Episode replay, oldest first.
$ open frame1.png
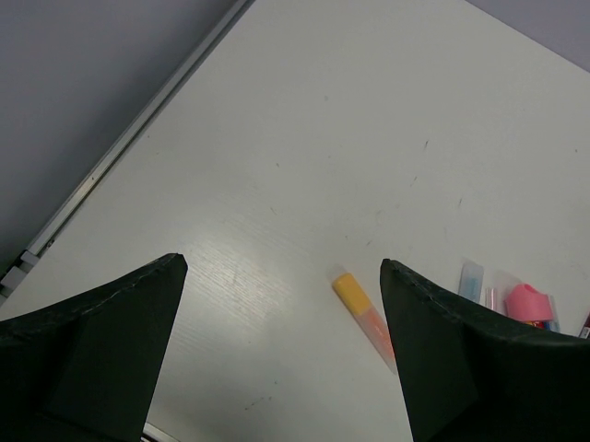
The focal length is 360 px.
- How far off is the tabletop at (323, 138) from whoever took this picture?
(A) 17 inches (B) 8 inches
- (A)
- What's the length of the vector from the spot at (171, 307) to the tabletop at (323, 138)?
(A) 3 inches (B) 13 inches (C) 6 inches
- (B)
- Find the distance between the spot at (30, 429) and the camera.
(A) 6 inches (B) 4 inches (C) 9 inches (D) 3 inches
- (D)
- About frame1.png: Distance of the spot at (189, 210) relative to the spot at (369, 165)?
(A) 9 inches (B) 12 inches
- (A)
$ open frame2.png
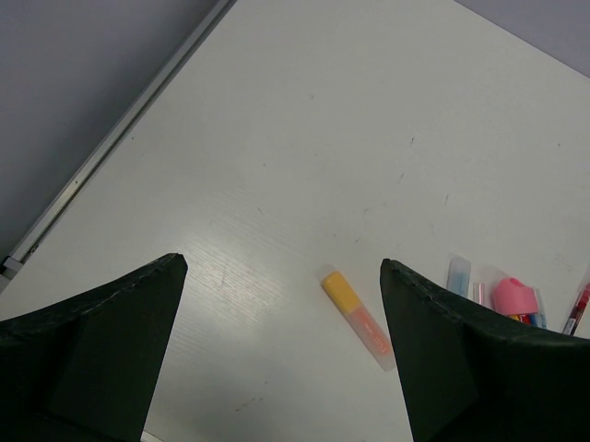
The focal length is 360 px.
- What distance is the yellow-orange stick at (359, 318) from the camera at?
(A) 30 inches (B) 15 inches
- (B)
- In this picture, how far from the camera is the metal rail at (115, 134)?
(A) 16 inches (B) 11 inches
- (A)
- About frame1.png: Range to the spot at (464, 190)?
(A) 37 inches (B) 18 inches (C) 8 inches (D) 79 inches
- (B)
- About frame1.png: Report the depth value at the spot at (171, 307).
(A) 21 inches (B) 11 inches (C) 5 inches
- (C)
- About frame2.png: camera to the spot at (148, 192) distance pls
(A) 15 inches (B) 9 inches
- (A)
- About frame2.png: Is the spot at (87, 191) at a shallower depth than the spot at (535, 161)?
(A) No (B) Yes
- (B)
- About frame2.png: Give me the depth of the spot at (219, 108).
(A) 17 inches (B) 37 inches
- (A)
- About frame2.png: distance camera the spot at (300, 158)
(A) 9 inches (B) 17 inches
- (B)
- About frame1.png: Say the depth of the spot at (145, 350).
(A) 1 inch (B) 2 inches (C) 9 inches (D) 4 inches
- (D)
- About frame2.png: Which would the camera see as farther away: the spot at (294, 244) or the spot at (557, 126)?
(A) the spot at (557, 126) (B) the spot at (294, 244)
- (A)
